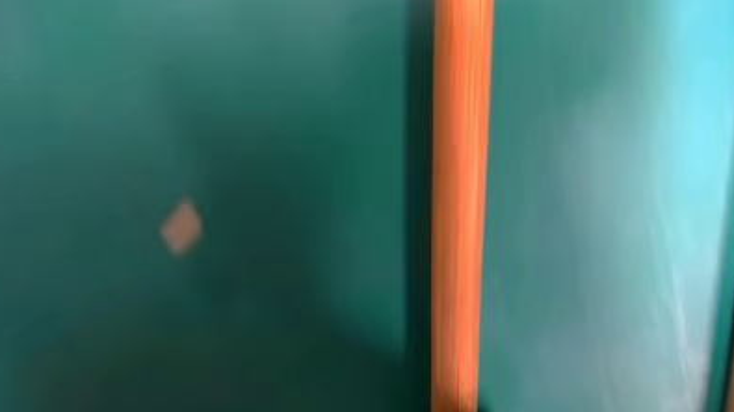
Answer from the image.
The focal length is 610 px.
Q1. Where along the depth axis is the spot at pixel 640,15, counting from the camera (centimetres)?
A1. 7

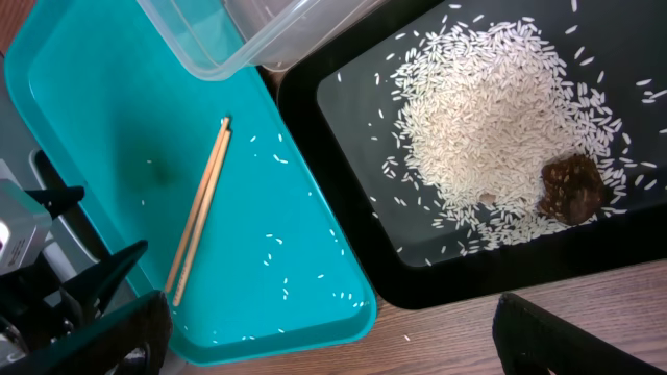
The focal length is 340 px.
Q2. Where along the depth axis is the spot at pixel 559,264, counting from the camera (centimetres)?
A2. 22

